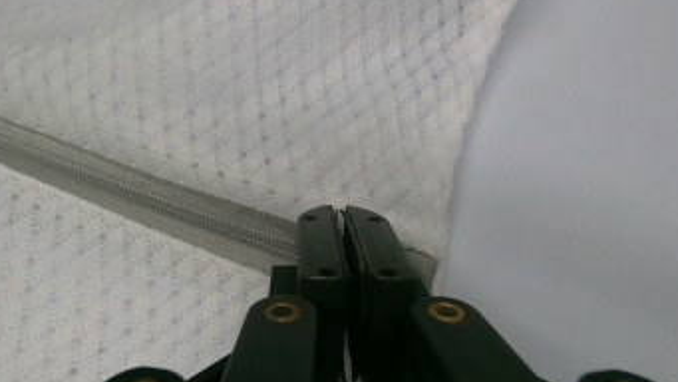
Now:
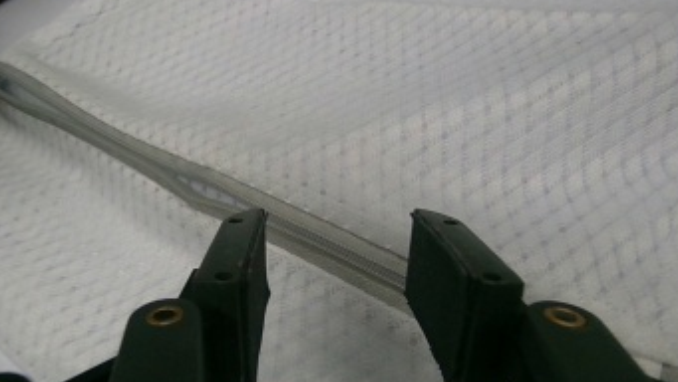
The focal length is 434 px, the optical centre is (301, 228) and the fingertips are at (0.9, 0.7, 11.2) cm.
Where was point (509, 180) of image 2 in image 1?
[287, 83]
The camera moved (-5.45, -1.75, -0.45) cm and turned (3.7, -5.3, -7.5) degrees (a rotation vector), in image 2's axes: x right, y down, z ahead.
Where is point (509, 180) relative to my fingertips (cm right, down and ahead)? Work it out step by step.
In image 1: (287, 83)
Lens distortion: small
Without the rotation = (287, 83) rotated by (-3.7, 5.3, 7.5) degrees = (344, 115)
Parallax in x = 344 - 509 = -165 px
Pixels from centre = 344 - 301 = 43 px
Depth = (focal length × move right - pixels from centre × move ahead) / parallax = (434 × (-5.45) - 43 × (-0.45)) / (-165) = (-2365.3 - (-19.35)) / (-165) = -2345.95 / (-165) = 14.2 cm
Right of the camera = (x - centre x) × depth / focal length = (509 - 301) × 14.2 / 434 = 6.8 cm
Down from the camera = (y - centre y) × depth / focal length = (180 - 228) × 14.2 / 434 = -1.6 cm
From the fingertips = (right, down, depth) - fingertips = (6.8, -1.6, 14.2) - (0.9, 0.7, 11.2) = (5.9, -2.3, 3.0) cm
Would the fingertips close on that exact spot? no
